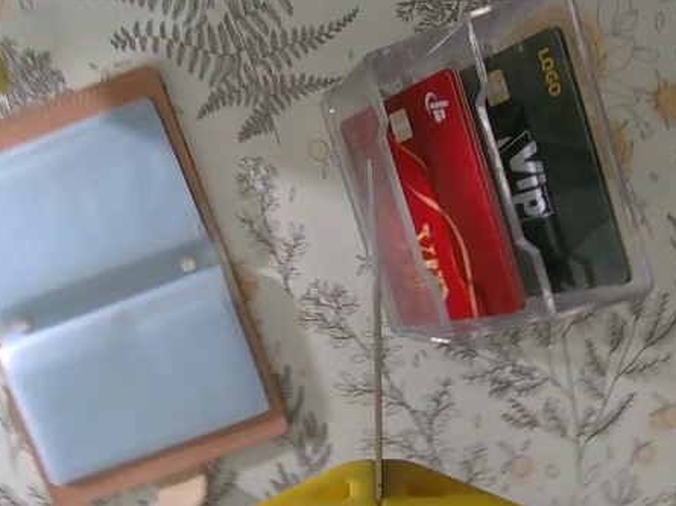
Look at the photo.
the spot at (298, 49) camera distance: 24 centimeters
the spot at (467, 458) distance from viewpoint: 25 centimeters
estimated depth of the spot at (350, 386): 25 centimeters
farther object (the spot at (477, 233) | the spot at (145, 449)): the spot at (145, 449)
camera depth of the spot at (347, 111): 24 centimeters
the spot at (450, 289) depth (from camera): 22 centimeters
